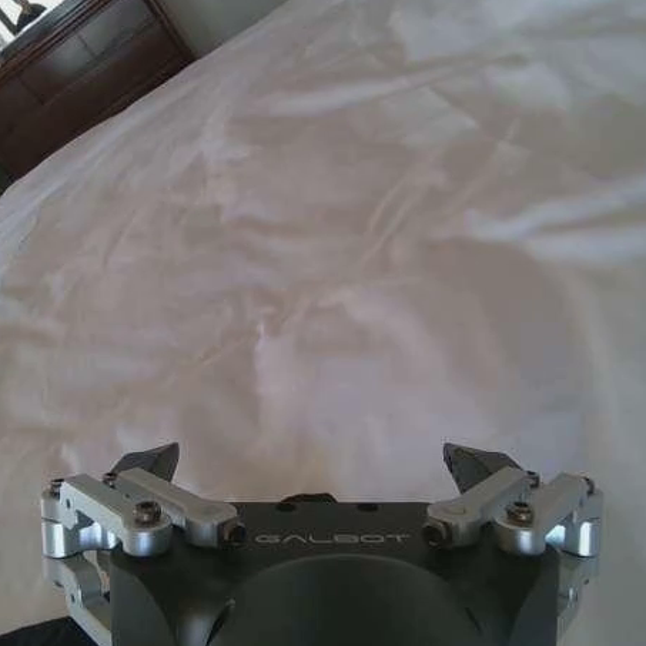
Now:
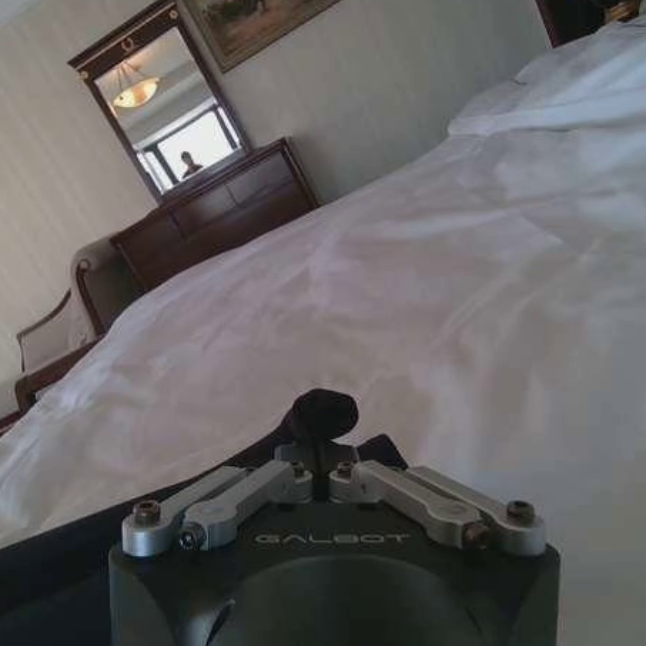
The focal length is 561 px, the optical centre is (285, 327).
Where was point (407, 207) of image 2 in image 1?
[299, 72]
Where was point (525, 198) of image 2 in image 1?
[429, 63]
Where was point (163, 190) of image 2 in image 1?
[0, 43]
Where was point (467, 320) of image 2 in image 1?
[391, 227]
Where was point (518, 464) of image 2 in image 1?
[477, 416]
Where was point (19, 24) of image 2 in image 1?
out of view
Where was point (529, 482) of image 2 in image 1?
[491, 438]
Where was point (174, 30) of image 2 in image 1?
out of view
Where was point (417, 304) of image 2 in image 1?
[332, 203]
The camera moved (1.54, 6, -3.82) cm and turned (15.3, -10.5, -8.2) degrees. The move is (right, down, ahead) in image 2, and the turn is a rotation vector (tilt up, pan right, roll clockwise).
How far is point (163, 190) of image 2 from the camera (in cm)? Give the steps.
Match in image 1: (0, 43)
Lens distortion: small
Without the rotation = (0, 43) rotated by (-15.3, 10.5, 8.2) degrees = (165, 199)
Shift in y = 199 - 190 = 9 px, too small to triangulate
Depth ~ 358.5 cm
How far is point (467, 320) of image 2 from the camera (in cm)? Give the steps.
Match in image 1: (391, 227)
Lens distortion: small
Without the rotation = (391, 227) rotated by (-15.3, 10.5, 8.2) degrees = (505, 401)
Shift in y = 401 - 320 = 81 px
Pixels from centre = 401 - 327 = 74 px
Depth = (focal length * move down - pixels from centre * move ahead) / shift = (561 * 6 - 74 * (-3.82)) / 81 = (3366 - (-282.68)) / 81 = 3648.68 / 81 = 45.0 cm
